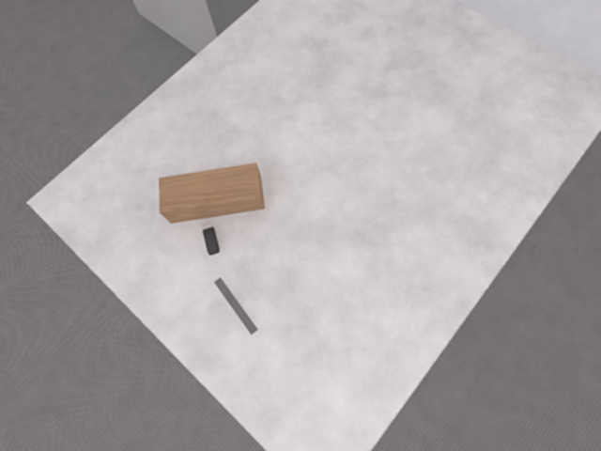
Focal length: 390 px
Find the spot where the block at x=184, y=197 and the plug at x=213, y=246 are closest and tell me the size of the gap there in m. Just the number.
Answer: 0.012
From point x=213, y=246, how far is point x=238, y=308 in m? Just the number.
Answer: 0.095
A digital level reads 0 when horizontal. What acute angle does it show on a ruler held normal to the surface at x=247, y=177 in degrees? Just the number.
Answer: 90
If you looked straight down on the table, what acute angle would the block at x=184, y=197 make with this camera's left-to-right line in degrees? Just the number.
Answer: 8
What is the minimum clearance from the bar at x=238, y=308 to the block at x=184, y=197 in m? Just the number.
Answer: 0.094
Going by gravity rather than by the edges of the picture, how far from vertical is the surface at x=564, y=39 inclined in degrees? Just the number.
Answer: 0
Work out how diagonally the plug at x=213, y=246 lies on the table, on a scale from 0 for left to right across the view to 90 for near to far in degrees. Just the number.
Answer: 72
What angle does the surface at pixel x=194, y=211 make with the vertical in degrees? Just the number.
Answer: 1
